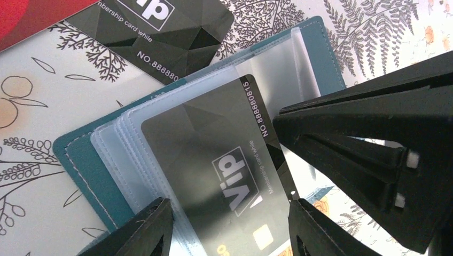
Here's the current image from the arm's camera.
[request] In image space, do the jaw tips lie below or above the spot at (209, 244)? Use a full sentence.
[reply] In the picture, the jaw tips are above the spot at (209, 244).
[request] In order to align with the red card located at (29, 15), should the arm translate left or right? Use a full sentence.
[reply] Measured against the claw, the red card located at (29, 15) lies left.
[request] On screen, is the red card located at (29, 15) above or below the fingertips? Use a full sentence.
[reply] The red card located at (29, 15) appears above the fingertips in the picture.
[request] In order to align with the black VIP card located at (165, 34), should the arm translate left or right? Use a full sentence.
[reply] Measured against the claw, the black VIP card located at (165, 34) lies left.
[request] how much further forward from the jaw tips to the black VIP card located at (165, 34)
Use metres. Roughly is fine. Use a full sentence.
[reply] To be level with the black VIP card located at (165, 34), the gripper must still advance 0.04 m.
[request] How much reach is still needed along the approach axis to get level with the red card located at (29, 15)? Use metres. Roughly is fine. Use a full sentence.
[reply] Moving straight along its axis, the tool tip reaches the level of the red card located at (29, 15) after 0.02 m.
